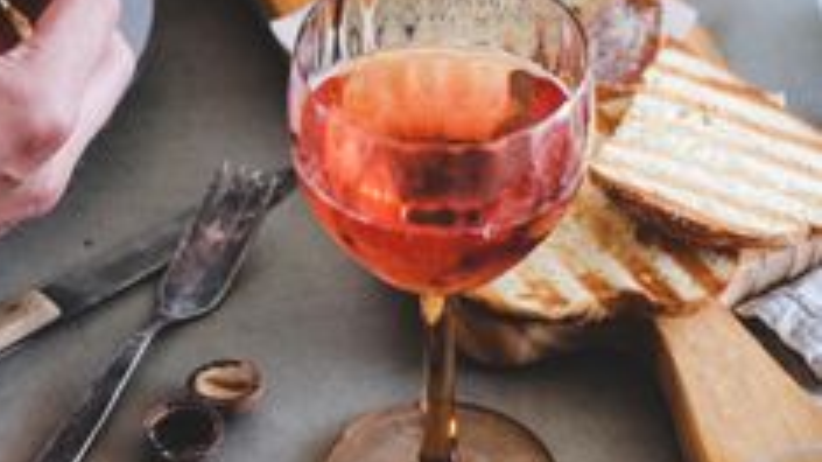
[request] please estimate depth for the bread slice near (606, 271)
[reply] About 1071 mm.
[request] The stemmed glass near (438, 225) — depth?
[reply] Roughly 954 mm.
